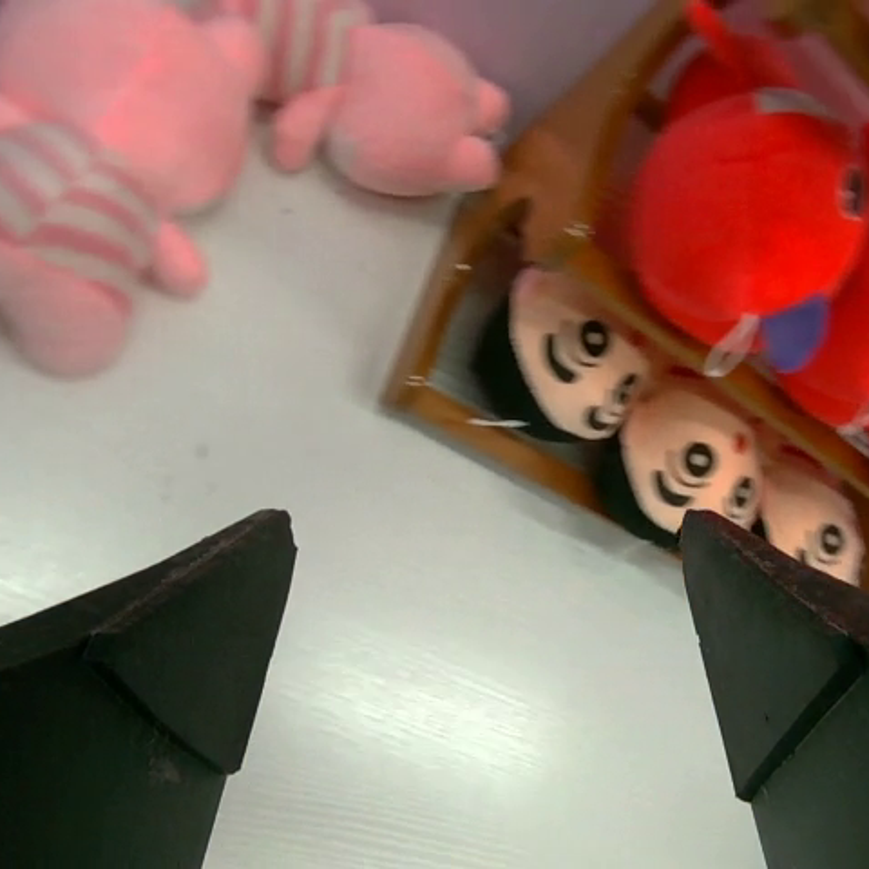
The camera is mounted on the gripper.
<question>With image x growing to the right, if the target is the pink toy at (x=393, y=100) and the gripper is at the purple fin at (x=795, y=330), is the error (target x minus gripper x) positive or negative?</question>
<answer>negative</answer>
<question>If the photo is revealed on screen with a downward wipe, which of the pink toy or the purple fin shows up first?</question>
<answer>the pink toy</answer>
<question>If the two objects switched spots, which would shift right in the camera's view, the pink toy or the purple fin?</question>
<answer>the pink toy</answer>
<question>In pixel coordinates where y counts downward from the top row, which of the pink toy or the purple fin has the smaller y value?</question>
<answer>the pink toy</answer>
